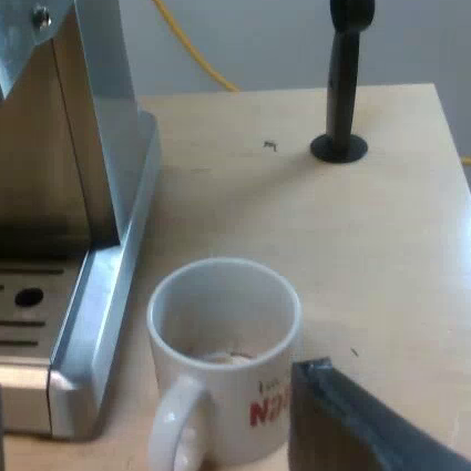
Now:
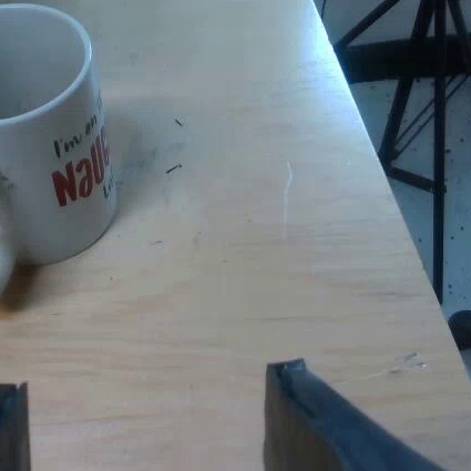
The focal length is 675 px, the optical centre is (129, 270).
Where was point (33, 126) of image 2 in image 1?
[246, 371]
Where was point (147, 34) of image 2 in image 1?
[328, 261]
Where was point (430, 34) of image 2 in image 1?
out of view
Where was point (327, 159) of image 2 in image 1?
out of view
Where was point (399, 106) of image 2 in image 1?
out of view
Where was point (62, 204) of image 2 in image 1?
[252, 424]
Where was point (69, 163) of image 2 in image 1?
[267, 397]
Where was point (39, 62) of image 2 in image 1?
[246, 300]
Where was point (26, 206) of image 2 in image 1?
[223, 424]
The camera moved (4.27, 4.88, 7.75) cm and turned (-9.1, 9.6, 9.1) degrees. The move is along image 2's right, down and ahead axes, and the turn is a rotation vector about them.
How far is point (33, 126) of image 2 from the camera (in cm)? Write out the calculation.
In image 1: (246, 371)
Lens distortion: small
Corrected for the turn = (246, 371) rotated by (9.1, -9.6, -9.1) degrees = (137, 252)
Parallax in y = 252 - 126 = 126 px
Pixels from centre = 252 - 270 = -18 px
Depth = (focal length * move down - pixels from centre * move ahead) / parallax = (675 * 4.88 - (-18) * 7.75) / 126 = (3294 - (-139.5)) / 126 = 3433.5 / 126 = 27.2 cm
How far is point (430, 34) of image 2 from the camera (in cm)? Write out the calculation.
In image 1: out of view, so can't triangulate
Depth by eye: about 135.2 cm
